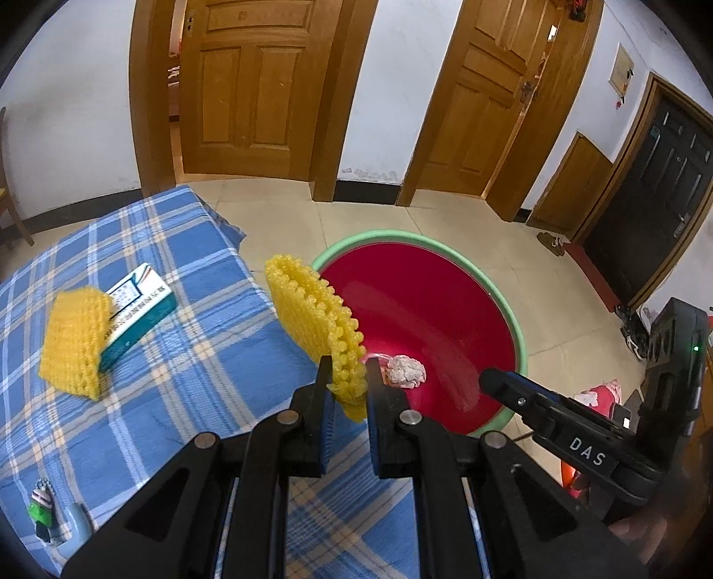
the depth at the red basin at x=519, y=339 in centimetres?
24.7
Determine the distance from the red basin at x=519, y=339 to the teal box at x=136, y=307. (Unit: centimetres)
34.8
Length of the straight line joining the spot at pixel x=330, y=75 and the spot at pixel x=481, y=241 in centimetres?
116.8
What's the camera depth reading for the teal box at x=136, y=307 in centimetres?
15.5
What's the camera depth reading for the spot at pixel x=272, y=238 in centimetres?
108.4
How far is the spot at pixel x=500, y=136 to the spot at pixel x=348, y=507 in centimetres?
205.3
which one closer to camera, the spot at pixel x=481, y=241 or the spot at pixel x=330, y=75?
spot at pixel x=330, y=75
Is the spot at pixel x=588, y=295 nearer the camera than the spot at pixel x=243, y=111, or is it the reverse?
spot at pixel x=243, y=111
